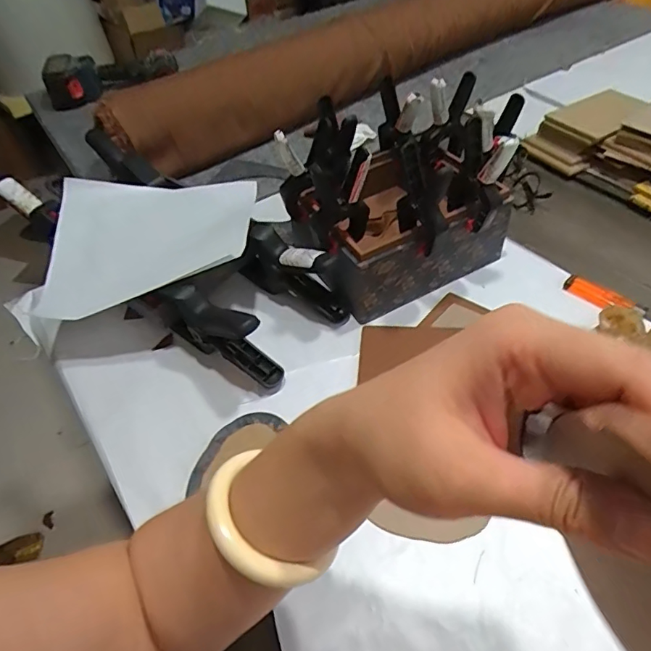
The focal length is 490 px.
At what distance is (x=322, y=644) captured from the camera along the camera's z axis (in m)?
0.355

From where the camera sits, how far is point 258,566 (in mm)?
251

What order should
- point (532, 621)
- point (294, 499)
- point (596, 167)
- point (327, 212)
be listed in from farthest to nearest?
point (596, 167) > point (327, 212) > point (532, 621) > point (294, 499)

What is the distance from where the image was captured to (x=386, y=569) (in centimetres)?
38.3

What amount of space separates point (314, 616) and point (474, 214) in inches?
16.53

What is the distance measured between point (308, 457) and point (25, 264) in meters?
1.828

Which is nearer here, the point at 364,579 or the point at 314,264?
the point at 364,579

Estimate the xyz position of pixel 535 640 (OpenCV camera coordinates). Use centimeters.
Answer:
(15.1, 22.7, 35.1)

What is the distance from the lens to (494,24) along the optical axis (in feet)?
4.774

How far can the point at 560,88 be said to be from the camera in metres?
0.954

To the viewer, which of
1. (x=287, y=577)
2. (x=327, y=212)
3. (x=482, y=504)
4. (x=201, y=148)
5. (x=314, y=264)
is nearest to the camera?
(x=482, y=504)

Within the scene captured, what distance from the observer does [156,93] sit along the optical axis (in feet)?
2.318

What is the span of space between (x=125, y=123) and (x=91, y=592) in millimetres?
778

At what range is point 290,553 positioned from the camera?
24.7cm

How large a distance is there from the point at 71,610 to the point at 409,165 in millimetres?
589

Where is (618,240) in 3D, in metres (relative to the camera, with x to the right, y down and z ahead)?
(0.402, -0.117, 0.669)

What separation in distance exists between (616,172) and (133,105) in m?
0.733

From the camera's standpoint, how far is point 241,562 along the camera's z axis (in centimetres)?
25.7

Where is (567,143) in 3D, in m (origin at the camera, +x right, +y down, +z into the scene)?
(0.370, -0.278, 0.744)

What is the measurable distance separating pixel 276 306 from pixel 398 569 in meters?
0.331

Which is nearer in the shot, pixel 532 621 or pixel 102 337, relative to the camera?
pixel 532 621

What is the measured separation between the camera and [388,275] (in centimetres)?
55.6

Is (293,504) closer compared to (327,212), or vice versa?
(293,504)
